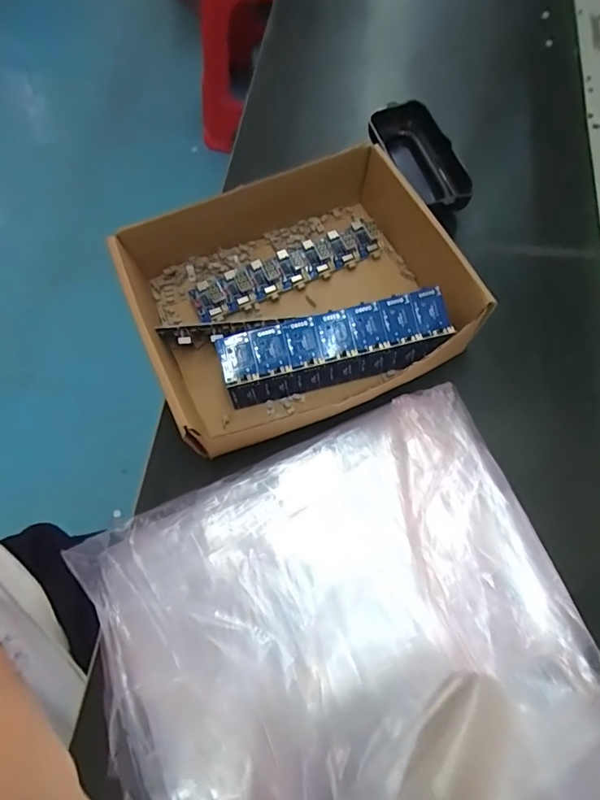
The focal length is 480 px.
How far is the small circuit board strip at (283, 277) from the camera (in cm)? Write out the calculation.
Edges: (192, 307), (375, 235)
True size ~ 14.4 cm
Apparent size = sqrt((375 - 192)**2 + (307 - 235)**2) = 197 px
Distance = focal length * true size / apparent size = 480 * 14.4 / 197 = 35.1 cm
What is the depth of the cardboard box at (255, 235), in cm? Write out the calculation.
Edges: (149, 360), (457, 246)
True size ~ 22.1 cm
Apparent size = sqrt((457 - 149)**2 + (360 - 246)**2) = 328 px
Distance = focal length * true size / apparent size = 480 * 22.1 / 328 = 32.3 cm
